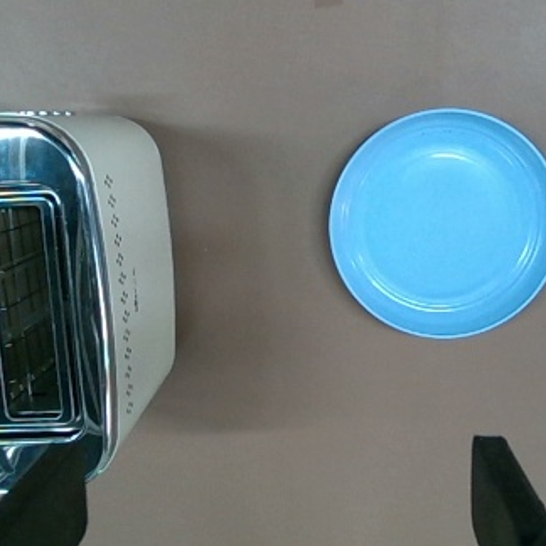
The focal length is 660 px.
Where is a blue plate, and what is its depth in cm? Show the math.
Location: (445, 221)
Edge pixels: (445, 108), (445, 337)
Size in the image = 337 - 108 = 229 px
Actual size ≈ 20.0 cm
Depth = focal length × actual size / size in the image = 660 × 20.0 / 229 = 57.6 cm
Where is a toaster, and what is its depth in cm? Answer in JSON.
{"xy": [14, 283], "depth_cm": 42.4}
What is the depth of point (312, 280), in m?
0.590
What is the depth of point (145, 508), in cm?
62.4
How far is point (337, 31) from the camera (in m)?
0.560
